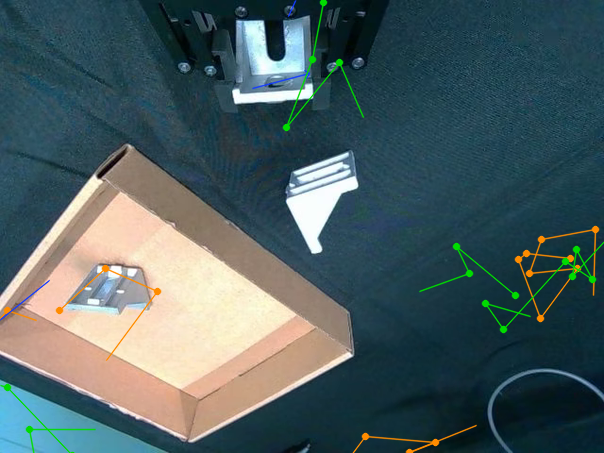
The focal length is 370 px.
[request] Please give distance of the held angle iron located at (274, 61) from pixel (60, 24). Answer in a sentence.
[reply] distance from the held angle iron located at (274, 61) to pixel (60, 24) is roughly 11.9 cm
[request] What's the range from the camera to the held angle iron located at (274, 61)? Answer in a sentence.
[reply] Measured from the camera, the held angle iron located at (274, 61) is 15.4 cm away.
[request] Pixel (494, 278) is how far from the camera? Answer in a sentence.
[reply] Seen from the camera, pixel (494, 278) lies at a depth of 26.9 cm.
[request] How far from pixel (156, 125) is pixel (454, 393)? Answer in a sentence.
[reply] The segment joining pixel (454, 393) and pixel (156, 125) has a length of 34.4 cm.
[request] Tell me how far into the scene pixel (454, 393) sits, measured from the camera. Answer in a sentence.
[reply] Seen from the camera, pixel (454, 393) lies at a depth of 35.1 cm.
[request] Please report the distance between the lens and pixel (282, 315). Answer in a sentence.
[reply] Looking through the camera, pixel (282, 315) is about 29.7 cm away.
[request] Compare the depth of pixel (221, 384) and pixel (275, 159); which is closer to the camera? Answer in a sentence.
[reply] Between pixel (275, 159) and pixel (221, 384), the nearer to the camera turns out to be pixel (275, 159).
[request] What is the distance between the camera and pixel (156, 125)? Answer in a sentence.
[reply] Pixel (156, 125) appears at a camera distance of 21.3 cm.
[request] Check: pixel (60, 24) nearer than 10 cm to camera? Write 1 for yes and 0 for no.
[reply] 0
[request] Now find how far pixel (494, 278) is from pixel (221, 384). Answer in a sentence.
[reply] Between pixel (221, 384) and pixel (494, 278), the distance is 26.2 cm.
